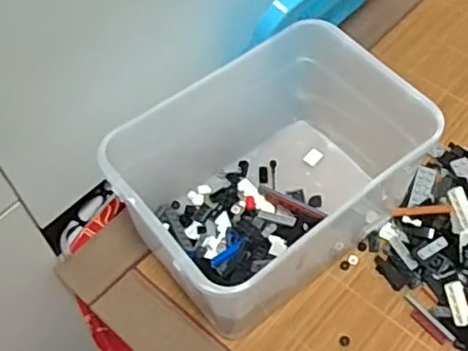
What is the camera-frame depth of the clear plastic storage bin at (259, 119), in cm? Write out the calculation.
Edges: (152, 252), (387, 67)
True span parallel to the image plane ≈ 23.2 cm
Apparent span = √((387 - 152)² + (252 - 67)²) = 299 px
Focal length ≈ 610 px
Distance = focal length · true span / apparent span = 610 · 23.2 / 299 = 47.3 cm
